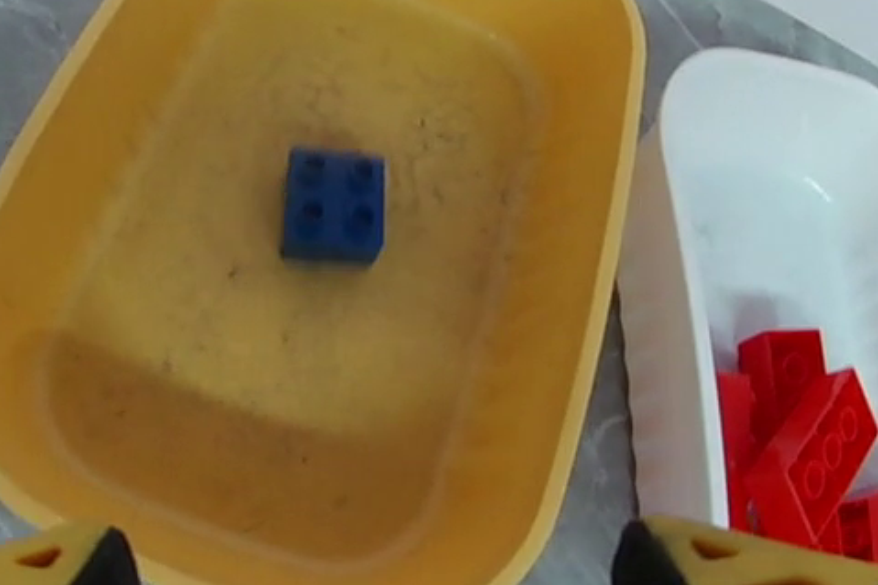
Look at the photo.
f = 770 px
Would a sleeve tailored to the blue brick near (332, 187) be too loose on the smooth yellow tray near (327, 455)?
no
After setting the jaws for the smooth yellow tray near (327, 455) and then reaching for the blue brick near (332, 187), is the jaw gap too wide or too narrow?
too wide
